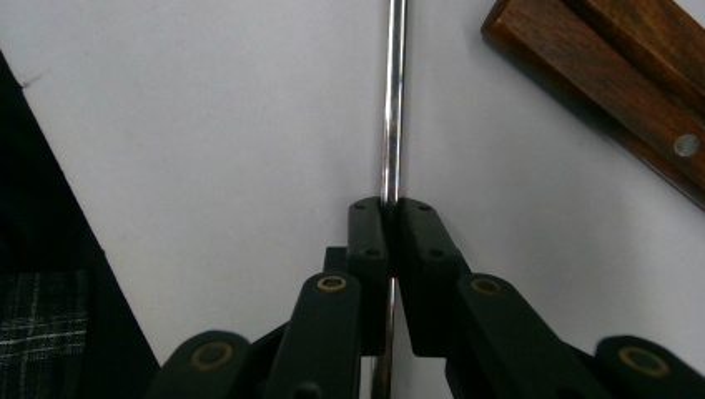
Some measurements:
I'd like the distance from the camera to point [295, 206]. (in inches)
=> 4.0 inches
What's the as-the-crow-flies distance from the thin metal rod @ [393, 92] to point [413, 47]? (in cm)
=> 1.3 centimetres
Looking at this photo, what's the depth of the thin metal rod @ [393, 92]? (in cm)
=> 9.7 centimetres
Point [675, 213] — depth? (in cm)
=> 10.4 centimetres
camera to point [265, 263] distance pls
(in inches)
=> 4.1 inches
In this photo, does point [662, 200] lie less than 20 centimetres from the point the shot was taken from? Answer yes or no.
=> Yes
